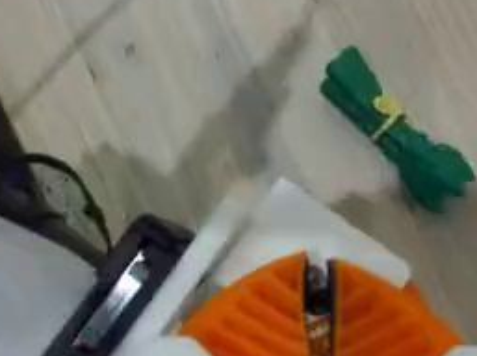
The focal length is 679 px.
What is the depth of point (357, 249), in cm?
21.5
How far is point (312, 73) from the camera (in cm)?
38.0
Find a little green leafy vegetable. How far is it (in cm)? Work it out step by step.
Location: (398, 134)
Endpoints: (327, 67), (458, 198)
Size in pixels = √((458 - 327)² + (198 - 67)²) = 185 px
Physical size ≈ 9.7 cm
Distance from the camera = focal length × physical size / size in pixels = 679 × 9.7 / 185 = 35.6 cm
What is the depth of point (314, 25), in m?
0.38
